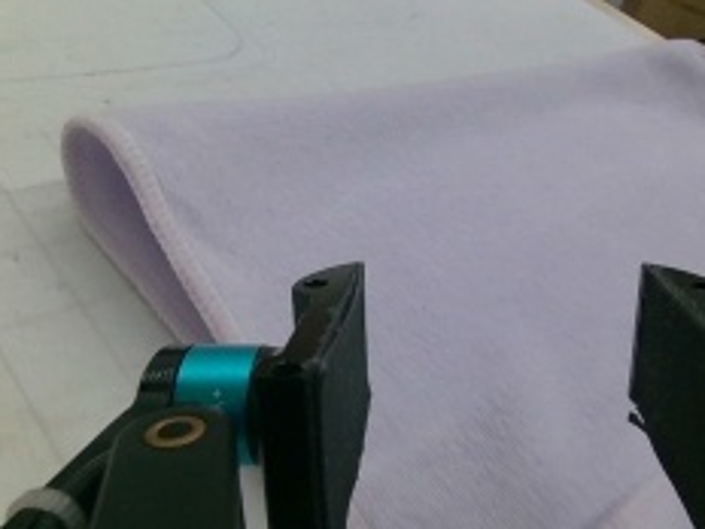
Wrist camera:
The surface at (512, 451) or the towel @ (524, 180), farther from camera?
towel @ (524, 180)
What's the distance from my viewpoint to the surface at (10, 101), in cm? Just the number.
22.8
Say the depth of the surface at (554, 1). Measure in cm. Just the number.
48.5
